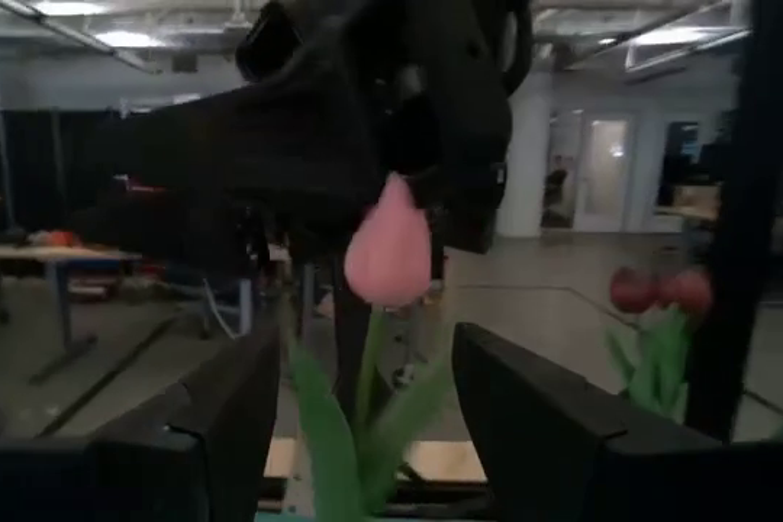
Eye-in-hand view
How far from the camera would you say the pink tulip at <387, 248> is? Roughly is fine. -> 144 mm
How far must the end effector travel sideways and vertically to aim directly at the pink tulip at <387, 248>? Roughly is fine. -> Right by 7 mm / up by 11 mm
